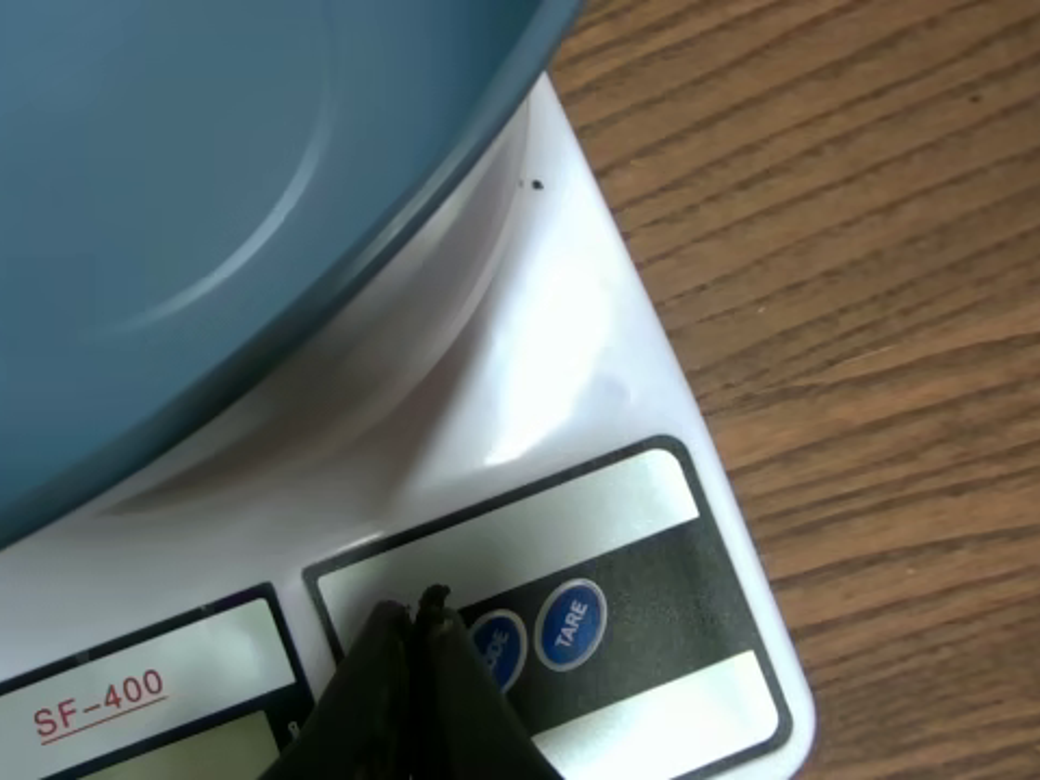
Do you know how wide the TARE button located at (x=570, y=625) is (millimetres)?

About 11 mm.

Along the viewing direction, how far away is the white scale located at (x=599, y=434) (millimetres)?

The camera is 120 mm from the white scale located at (x=599, y=434).

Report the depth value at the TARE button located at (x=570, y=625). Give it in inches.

5 in, roughly.

